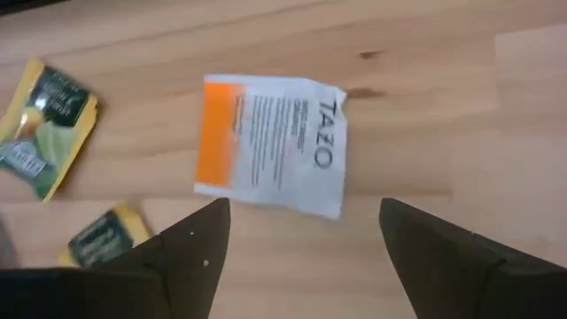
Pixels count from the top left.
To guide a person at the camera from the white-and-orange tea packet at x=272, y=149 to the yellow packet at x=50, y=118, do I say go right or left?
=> left
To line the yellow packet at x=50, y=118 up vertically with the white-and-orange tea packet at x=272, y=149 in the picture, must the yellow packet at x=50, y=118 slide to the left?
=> no
